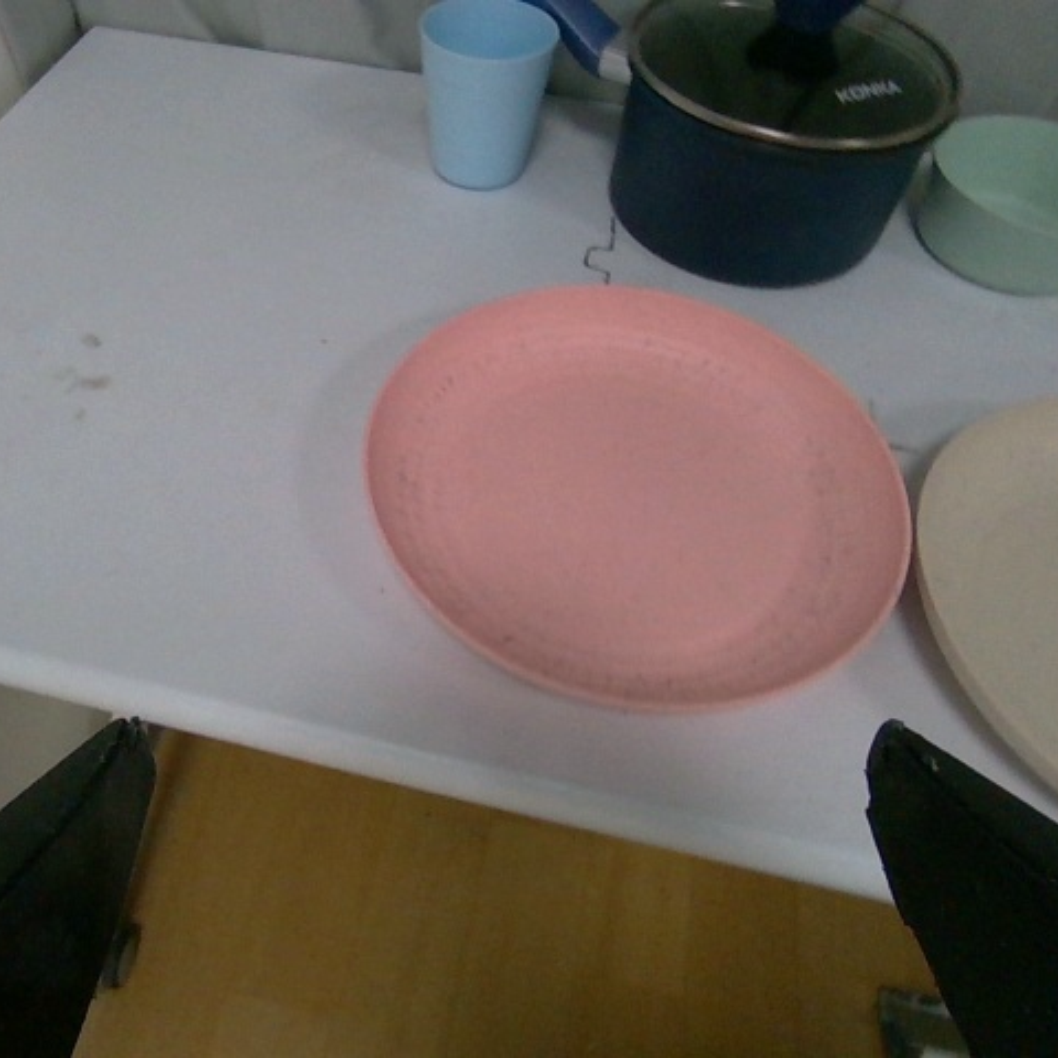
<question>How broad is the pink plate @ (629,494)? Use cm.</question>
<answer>about 22.1 centimeters</answer>
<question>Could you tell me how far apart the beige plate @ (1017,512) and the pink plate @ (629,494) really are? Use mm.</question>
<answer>about 169 millimeters</answer>
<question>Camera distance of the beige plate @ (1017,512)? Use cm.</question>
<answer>about 38.2 centimeters</answer>
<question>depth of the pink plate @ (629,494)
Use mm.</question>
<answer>about 395 millimeters</answer>
